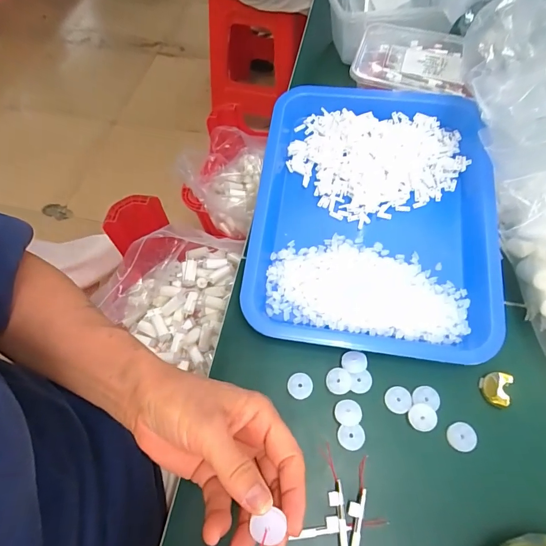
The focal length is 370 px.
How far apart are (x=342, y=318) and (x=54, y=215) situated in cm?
135.2

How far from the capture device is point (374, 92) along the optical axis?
0.405 m

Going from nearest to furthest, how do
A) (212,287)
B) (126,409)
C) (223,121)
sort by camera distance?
(126,409) < (212,287) < (223,121)

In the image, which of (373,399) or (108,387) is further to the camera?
(373,399)

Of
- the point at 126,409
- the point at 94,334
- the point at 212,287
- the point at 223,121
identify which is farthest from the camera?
the point at 223,121

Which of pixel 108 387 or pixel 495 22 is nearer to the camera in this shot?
pixel 108 387

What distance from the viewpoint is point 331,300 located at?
1.090ft

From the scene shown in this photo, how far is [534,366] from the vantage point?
12.57 inches

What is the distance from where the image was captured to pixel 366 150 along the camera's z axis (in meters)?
0.378

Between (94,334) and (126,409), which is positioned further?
(94,334)

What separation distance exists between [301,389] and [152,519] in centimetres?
20.5

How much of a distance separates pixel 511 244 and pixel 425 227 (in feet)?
0.260

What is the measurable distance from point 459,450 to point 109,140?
171.2cm

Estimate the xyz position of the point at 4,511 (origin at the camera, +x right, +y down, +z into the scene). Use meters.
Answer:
(-0.140, 0.125, 0.191)

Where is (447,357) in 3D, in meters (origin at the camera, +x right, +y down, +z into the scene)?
(0.142, 0.069, 0.298)

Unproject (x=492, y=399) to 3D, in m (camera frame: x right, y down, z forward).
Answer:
(0.181, 0.104, 0.300)

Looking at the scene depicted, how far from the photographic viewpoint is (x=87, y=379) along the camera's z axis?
0.267 m

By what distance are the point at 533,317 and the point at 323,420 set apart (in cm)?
21.7

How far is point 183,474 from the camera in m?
0.247

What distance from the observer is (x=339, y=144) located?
0.384 m

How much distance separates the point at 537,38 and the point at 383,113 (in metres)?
0.163

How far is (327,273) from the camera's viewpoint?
1.124 ft

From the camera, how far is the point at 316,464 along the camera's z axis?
11.10 inches
